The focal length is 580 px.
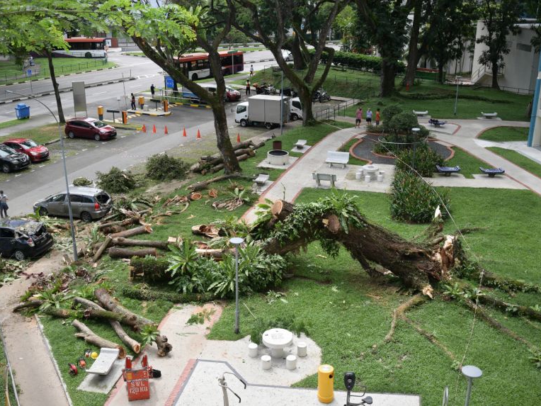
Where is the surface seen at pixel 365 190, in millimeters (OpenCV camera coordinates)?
(4329, -551, 26577)

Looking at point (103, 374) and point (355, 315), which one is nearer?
point (103, 374)

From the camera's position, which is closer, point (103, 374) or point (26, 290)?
point (103, 374)

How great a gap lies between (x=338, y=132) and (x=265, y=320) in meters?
25.0

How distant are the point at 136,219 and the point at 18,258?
15.1 feet

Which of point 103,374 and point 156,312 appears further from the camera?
point 156,312

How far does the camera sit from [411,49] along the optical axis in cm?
4973

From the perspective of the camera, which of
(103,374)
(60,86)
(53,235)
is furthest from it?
(60,86)

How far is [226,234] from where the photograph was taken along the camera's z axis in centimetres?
1999

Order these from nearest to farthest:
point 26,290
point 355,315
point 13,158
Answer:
point 355,315
point 26,290
point 13,158

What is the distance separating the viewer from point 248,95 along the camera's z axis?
52.7m

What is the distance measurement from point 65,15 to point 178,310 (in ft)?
28.3

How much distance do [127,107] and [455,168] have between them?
2913 centimetres

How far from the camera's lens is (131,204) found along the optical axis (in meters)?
24.7

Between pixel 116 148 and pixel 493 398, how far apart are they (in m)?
28.6

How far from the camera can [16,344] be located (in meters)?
14.6

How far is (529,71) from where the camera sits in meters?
51.4

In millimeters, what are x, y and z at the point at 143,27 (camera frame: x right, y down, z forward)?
(-2449, -3370, 11079)

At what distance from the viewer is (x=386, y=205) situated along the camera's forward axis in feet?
80.7

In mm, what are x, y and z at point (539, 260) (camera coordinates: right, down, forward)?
(8435, 1801, 18342)

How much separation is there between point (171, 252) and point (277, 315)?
5.31m

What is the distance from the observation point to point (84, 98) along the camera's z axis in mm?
41727

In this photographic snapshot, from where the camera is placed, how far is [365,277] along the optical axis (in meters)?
17.5
